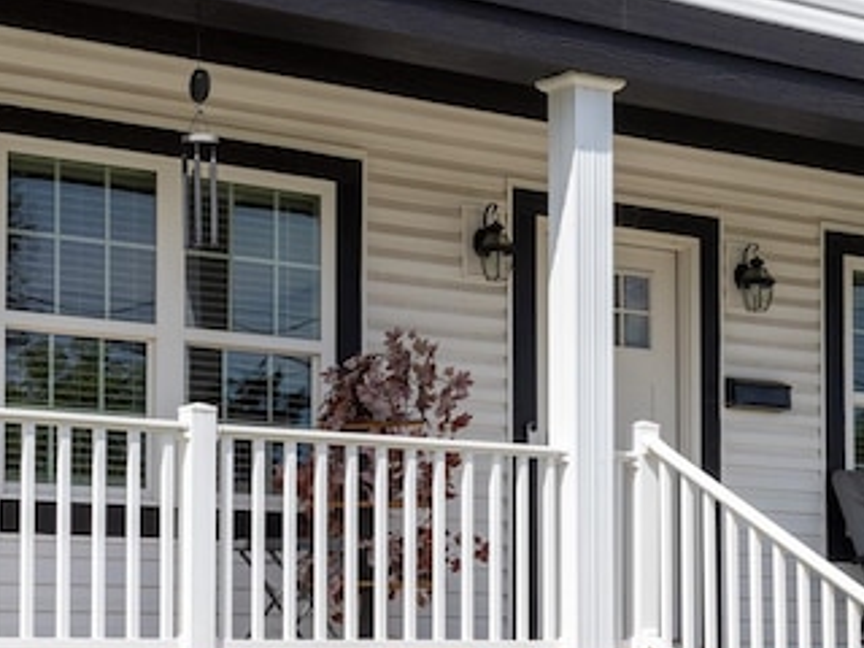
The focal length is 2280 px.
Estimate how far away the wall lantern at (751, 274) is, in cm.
1207.8
